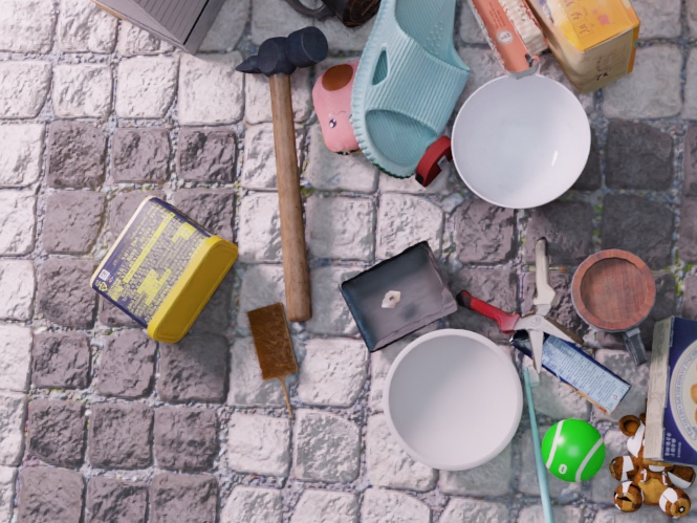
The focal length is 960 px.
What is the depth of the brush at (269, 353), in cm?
109.2
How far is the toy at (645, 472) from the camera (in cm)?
98.6
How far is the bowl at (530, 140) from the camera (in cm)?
103.5
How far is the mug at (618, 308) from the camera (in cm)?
98.2
